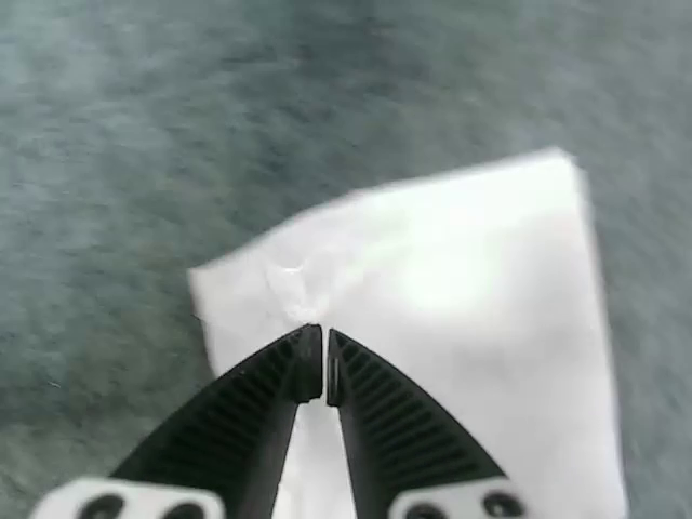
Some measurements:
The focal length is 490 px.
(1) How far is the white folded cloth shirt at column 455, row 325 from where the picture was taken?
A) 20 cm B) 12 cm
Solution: A
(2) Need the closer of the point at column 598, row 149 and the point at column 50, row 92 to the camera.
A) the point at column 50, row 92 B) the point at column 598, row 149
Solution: A
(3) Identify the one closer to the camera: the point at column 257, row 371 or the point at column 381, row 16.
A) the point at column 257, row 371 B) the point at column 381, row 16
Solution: A
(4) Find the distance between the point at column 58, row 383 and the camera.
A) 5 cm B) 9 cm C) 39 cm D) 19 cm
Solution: D
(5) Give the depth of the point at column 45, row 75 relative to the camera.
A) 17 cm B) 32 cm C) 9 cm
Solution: A
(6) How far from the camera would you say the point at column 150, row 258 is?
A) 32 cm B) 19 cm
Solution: B
